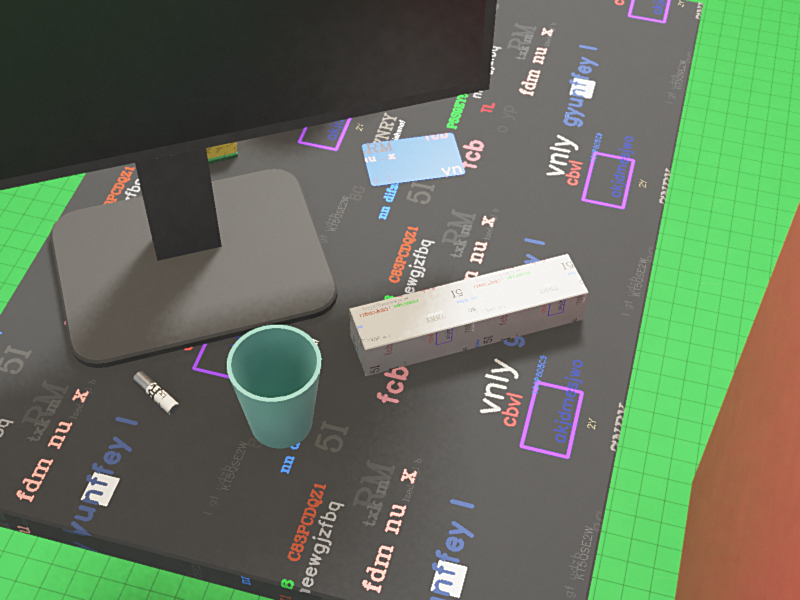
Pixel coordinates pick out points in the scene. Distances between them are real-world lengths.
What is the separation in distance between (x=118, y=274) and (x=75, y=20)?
0.265 meters

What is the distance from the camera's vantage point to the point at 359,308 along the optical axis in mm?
971

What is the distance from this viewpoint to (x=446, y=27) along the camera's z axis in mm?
920

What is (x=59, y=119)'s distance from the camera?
0.877 meters

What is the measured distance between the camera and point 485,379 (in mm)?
974

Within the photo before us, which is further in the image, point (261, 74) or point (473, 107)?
point (473, 107)

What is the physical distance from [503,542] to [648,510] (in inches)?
43.62

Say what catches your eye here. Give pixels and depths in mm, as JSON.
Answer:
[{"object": "cup", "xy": [276, 375], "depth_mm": 940}, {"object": "monitor", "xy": [185, 104], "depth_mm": 901}]

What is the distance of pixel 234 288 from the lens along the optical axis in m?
1.017

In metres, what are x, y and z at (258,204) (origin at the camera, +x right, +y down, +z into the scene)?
(-0.123, -0.083, 1.075)

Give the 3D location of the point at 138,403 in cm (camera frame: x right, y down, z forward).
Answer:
(-20.3, 8.0, 95.7)

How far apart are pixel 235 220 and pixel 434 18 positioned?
10.48 inches

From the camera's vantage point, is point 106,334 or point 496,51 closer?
point 106,334

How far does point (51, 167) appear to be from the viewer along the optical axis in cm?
90.8

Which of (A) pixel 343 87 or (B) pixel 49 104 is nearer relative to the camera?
(B) pixel 49 104

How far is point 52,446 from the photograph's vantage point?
933 millimetres

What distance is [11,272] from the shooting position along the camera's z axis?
222.6cm

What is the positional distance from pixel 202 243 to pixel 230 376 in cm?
19.2
